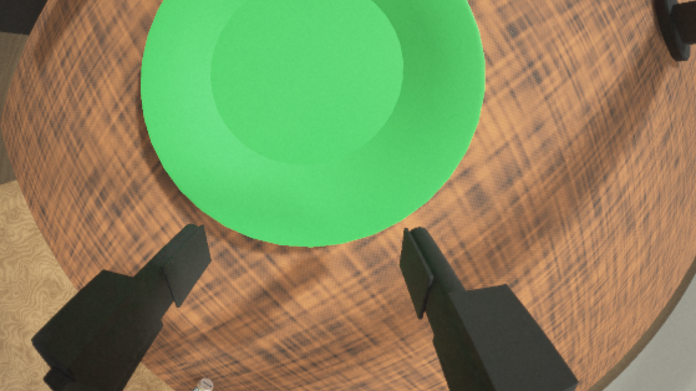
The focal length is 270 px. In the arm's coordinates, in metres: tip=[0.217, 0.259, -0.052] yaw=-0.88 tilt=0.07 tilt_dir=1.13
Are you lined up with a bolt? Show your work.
Bolt: at (203, 385)
Where the gripper would land: (308, 222)
Gap right in the picture: about -0.113 m
Gap up in the picture: about -0.184 m
Picture right, in the arm's axes = (cos(yaw), sin(yaw)) = (cos(-0.88), sin(-0.88)) = (0.637, -0.771)
Picture up, in the arm's axes = (-sin(yaw), cos(yaw)) = (0.771, 0.637)
Move = gap right * picture right + gap up * picture up = -0.113 * (0.637, -0.771) + (-0.184) * (0.771, 0.637) = (-0.214, -0.030) m
Goal = tip + move = (0.217, 0.259) + (-0.214, -0.030) = (0.003, 0.229) m
Distance to move = sqrt((-0.214)^2 + (-0.030)^2) = 0.216 m
Lined up (within 0.02 m)? 0.216 >= 0.02, so no
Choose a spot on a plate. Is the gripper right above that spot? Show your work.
Plate: at (311, 91)
Where the gripper would land: (308, 222)
Gap right in the picture: about 0.002 m
Gap up in the picture: about 0.066 m
Picture right, in the arm's axes = (cos(yaw), sin(yaw)) = (cos(-0.88), sin(-0.88)) = (0.637, -0.771)
Picture up, in the arm's axes = (-sin(yaw), cos(yaw)) = (0.771, 0.637)
Move = gap right * picture right + gap up * picture up = 0.002 * (0.637, -0.771) + 0.066 * (0.771, 0.637) = (0.052, 0.041) m
Goal = tip + move = (0.217, 0.259) + (0.052, 0.041) = (0.269, 0.300) m
Distance to move = sqrt(0.052^2 + 0.041^2) = 0.066 m
Lined up (within 0.02 m)? 0.066 >= 0.02, so no
